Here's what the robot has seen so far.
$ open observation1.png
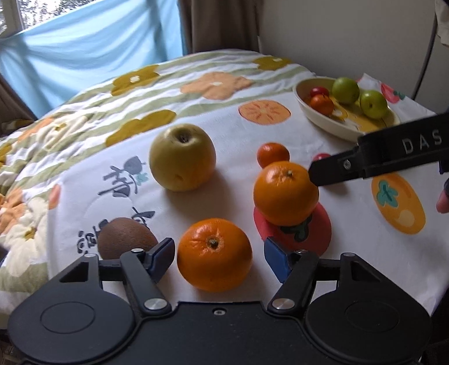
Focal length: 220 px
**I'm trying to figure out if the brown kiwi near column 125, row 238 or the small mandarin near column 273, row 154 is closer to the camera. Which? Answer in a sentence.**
Of the two, the brown kiwi near column 125, row 238 and the small mandarin near column 273, row 154, the one nearest the camera is the brown kiwi.

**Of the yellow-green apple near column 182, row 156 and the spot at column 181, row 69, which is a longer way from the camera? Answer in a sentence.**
Seen from the camera, of the yellow-green apple near column 182, row 156 and the spot at column 181, row 69 the further one is the spot at column 181, row 69.

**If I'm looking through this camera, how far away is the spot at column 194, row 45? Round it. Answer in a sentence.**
The spot at column 194, row 45 lies at roughly 126 cm from the camera.

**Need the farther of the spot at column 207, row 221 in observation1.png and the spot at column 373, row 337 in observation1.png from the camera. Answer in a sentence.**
Looking at the spot at column 207, row 221 in observation1.png and the spot at column 373, row 337 in observation1.png, the one further back is the spot at column 207, row 221 in observation1.png.

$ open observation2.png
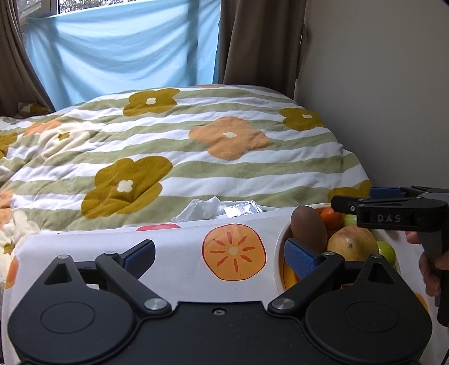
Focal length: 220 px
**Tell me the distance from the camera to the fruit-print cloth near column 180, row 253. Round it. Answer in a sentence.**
In this image, the depth of the fruit-print cloth near column 180, row 253 is roughly 26 cm.

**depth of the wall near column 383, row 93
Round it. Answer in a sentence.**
The camera sees the wall near column 383, row 93 at a depth of 69 cm.

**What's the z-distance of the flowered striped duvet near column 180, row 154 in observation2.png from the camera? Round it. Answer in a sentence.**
Seen from the camera, the flowered striped duvet near column 180, row 154 in observation2.png lies at a depth of 69 cm.

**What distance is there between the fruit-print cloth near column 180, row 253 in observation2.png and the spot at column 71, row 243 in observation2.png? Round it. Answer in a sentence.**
Measured in 3D, the distance from the fruit-print cloth near column 180, row 253 in observation2.png to the spot at column 71, row 243 in observation2.png is 17 cm.

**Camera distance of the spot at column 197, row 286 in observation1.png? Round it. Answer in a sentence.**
The depth of the spot at column 197, row 286 in observation1.png is 13 cm.

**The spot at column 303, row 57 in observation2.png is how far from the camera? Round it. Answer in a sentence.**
The camera sees the spot at column 303, row 57 in observation2.png at a depth of 114 cm.

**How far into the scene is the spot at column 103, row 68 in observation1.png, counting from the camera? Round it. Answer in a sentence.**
From the lens, the spot at column 103, row 68 in observation1.png is about 116 cm away.

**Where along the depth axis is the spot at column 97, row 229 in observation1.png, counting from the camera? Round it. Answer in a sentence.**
The camera sees the spot at column 97, row 229 in observation1.png at a depth of 21 cm.

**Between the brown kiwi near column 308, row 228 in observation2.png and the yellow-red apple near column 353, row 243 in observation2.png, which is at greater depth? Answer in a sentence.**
For the brown kiwi near column 308, row 228 in observation2.png versus the yellow-red apple near column 353, row 243 in observation2.png, the deeper object is the brown kiwi.

